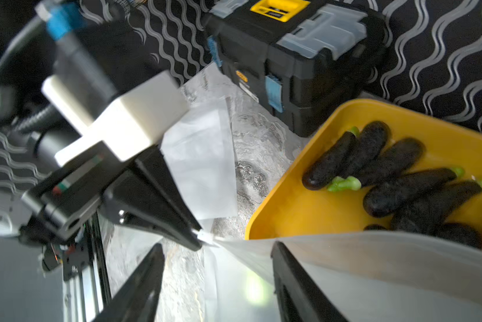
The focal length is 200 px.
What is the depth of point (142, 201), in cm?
13.3
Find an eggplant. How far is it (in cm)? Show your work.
Position in the image: (400, 191)
Edge pixels: (364, 209), (446, 168)
Apparent size = √((446 - 364)² + (209 - 168)²) = 92 px
Physical size ≈ 14.1 cm
Distance from the camera = focal length · physical size / apparent size = 200 · 14.1 / 92 = 30.7 cm
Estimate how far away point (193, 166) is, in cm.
50.4
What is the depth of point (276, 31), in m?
0.38
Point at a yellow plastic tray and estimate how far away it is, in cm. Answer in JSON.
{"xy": [296, 211], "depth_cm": 37.3}
